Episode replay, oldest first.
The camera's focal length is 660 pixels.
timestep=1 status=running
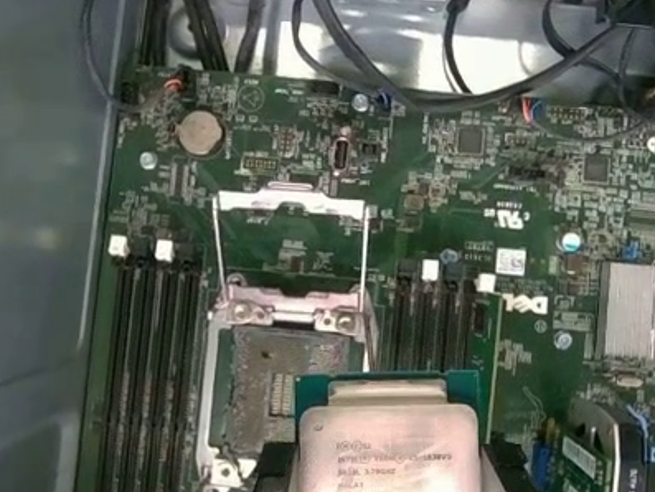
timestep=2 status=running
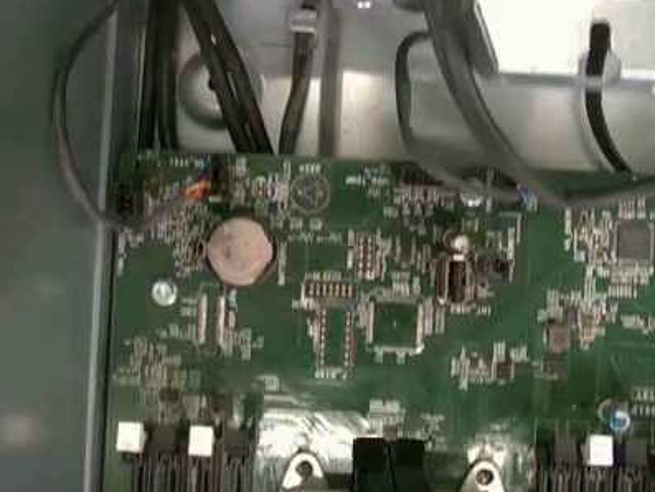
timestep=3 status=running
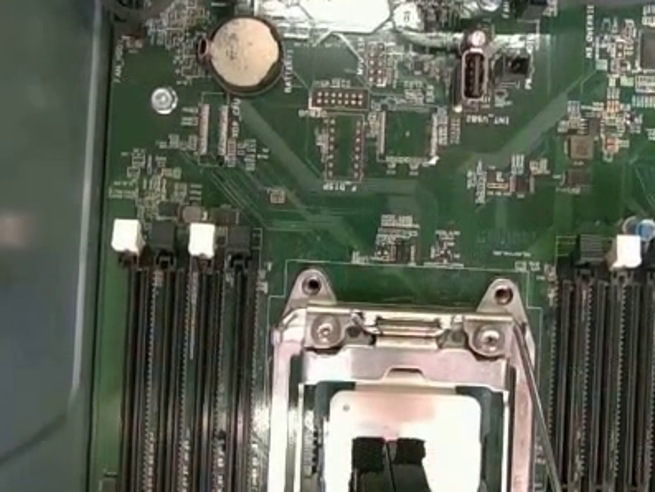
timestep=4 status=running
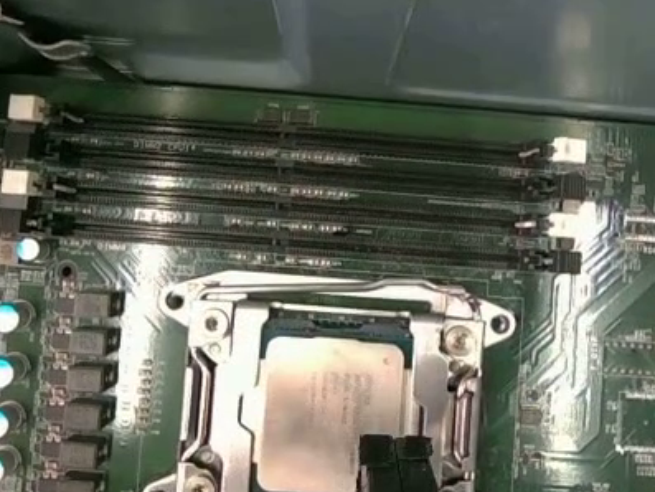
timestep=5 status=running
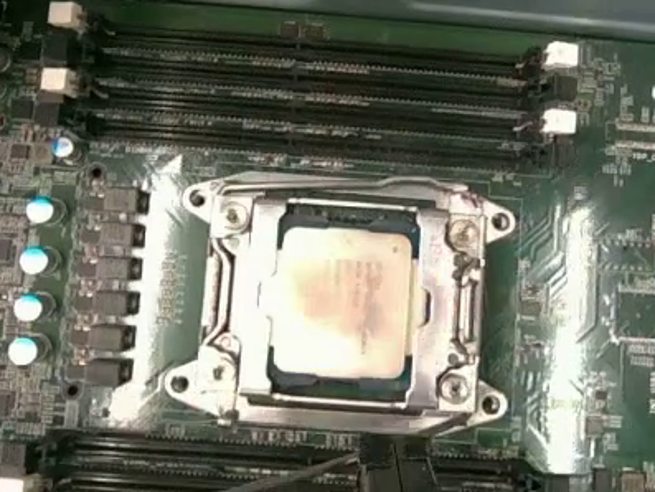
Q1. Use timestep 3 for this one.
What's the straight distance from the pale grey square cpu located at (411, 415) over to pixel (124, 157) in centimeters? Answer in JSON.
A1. {"value_cm": 11.1}

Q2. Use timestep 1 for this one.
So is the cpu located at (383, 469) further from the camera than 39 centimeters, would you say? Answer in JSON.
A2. {"value": false}

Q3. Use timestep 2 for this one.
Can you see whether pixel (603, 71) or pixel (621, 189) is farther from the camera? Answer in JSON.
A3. {"value": "pixel (621, 189)"}

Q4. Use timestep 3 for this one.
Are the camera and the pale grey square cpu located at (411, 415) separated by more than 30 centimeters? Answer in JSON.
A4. {"value": false}

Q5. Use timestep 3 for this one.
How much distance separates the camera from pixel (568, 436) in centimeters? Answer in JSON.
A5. {"value_cm": 18.9}

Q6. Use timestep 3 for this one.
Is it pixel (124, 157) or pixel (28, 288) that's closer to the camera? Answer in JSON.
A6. {"value": "pixel (28, 288)"}

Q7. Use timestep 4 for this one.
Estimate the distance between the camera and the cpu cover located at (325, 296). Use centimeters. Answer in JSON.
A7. {"value_cm": 18.9}

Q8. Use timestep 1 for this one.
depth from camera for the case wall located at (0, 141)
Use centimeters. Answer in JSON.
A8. {"value_cm": 21.4}

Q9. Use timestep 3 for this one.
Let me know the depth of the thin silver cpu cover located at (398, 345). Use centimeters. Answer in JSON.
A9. {"value_cm": 18.6}

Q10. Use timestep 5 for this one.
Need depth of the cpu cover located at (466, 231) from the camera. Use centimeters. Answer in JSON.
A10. {"value_cm": 19.7}

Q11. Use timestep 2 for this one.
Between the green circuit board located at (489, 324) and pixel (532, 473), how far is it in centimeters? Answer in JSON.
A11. {"value_cm": 4.8}

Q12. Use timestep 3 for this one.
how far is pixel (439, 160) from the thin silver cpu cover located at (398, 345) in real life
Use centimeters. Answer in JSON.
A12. {"value_cm": 5.5}

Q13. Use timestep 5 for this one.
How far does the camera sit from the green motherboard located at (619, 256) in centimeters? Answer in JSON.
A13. {"value_cm": 20.2}

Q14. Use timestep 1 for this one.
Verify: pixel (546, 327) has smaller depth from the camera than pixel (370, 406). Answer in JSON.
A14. {"value": false}

